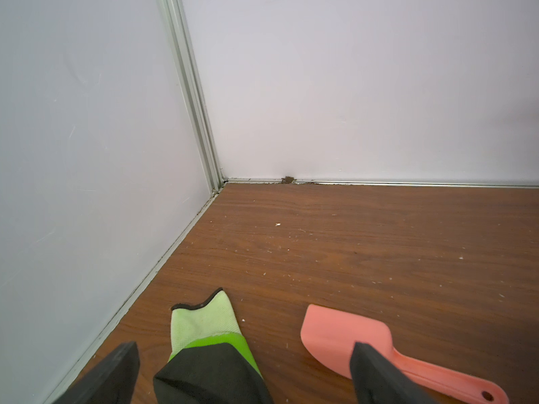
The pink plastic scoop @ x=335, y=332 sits 15 cm from the gripper's fingertips.
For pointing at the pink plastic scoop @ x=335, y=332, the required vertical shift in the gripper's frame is down.
